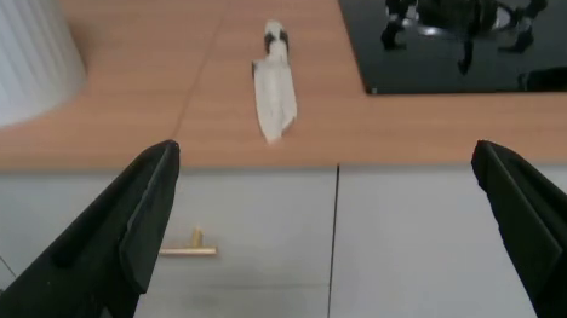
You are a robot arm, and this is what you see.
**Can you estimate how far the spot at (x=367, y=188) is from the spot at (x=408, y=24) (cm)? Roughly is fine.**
It comes to 25cm.

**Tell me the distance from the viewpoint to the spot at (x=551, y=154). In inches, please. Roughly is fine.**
14in or so.

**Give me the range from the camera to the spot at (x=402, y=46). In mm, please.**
Roughly 481mm from the viewpoint.

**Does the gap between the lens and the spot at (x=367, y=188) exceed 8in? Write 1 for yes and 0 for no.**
1

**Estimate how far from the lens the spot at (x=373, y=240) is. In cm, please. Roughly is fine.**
It's roughly 47cm from the lens.

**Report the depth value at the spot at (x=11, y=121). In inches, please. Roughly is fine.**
The spot at (x=11, y=121) sits about 16in away.

